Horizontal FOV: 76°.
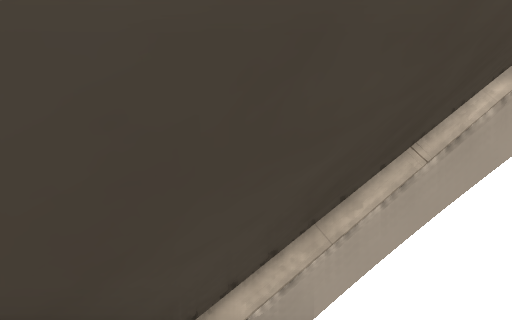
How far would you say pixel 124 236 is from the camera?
0.781 feet

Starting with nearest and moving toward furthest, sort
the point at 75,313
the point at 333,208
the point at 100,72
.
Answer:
the point at 100,72 → the point at 75,313 → the point at 333,208

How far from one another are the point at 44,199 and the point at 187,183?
0.100 metres

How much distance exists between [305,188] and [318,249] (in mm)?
705

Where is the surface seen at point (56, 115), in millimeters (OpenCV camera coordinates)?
(-74, -17, 121)

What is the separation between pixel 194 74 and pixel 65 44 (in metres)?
0.060

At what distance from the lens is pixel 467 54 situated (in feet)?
1.975

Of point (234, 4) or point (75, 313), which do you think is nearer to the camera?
point (234, 4)

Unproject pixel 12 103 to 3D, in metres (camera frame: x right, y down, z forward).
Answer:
(-0.080, -0.019, 0.107)

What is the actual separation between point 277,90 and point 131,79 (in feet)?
0.365

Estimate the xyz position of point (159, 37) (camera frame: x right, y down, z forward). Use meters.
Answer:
(-0.037, -0.047, 0.125)

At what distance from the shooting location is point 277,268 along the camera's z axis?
3.761ft

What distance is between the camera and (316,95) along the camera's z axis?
0.273 metres

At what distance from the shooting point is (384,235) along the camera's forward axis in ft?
0.096

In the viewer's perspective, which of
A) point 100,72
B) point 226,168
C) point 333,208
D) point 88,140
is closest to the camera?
point 100,72

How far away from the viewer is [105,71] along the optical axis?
12.1cm

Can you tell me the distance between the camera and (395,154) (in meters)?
1.242

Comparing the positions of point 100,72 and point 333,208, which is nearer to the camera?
point 100,72

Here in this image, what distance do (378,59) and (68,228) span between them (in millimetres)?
285

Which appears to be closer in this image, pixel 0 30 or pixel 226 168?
pixel 0 30

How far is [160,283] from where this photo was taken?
1.340 feet

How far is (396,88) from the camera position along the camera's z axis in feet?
1.446

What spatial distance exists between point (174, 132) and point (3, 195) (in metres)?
0.080
